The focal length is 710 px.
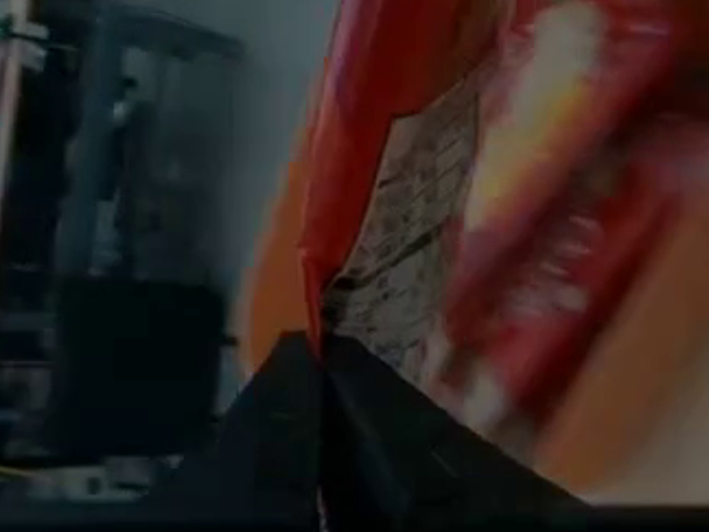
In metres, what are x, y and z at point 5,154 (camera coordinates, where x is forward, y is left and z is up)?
(2.251, 1.179, 0.377)

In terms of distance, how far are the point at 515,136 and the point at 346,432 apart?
0.266 m

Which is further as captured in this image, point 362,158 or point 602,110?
point 602,110

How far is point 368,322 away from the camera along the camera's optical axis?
0.111 meters

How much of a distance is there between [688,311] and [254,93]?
7.520ft

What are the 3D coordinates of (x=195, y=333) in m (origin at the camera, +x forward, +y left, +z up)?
(2.307, 0.529, -0.224)

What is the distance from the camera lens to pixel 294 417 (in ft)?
0.248

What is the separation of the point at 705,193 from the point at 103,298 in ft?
6.926

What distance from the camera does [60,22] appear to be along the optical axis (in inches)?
96.76

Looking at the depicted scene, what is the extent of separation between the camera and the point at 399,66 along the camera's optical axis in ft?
0.313

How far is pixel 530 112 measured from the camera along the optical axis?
321 mm

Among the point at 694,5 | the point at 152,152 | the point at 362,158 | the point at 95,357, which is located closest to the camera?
the point at 362,158

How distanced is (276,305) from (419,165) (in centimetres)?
28.8

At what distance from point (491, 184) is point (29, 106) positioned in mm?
2436

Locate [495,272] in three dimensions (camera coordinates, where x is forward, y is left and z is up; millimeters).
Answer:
(323, -61, -3)

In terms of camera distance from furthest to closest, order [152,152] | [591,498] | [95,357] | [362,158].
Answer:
[152,152]
[95,357]
[591,498]
[362,158]

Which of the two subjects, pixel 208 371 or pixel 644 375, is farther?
pixel 208 371

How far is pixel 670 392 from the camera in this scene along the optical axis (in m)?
0.322

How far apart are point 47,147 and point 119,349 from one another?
2.683 feet

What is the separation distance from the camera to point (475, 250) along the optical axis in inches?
13.00

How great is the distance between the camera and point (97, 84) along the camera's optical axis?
2.489 m

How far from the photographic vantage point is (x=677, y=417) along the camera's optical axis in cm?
32.1

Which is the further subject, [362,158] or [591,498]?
[591,498]
